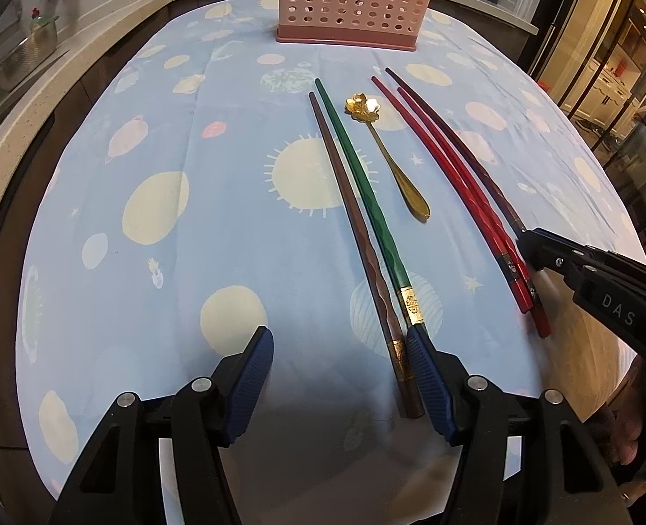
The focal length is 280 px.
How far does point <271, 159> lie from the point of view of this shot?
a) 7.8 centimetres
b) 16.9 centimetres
b
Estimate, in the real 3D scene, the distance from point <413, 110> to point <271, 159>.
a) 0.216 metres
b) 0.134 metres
b
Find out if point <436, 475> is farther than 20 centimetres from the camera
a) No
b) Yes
a
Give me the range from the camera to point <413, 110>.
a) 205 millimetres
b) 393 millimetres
a
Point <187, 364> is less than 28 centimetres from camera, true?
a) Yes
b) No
a
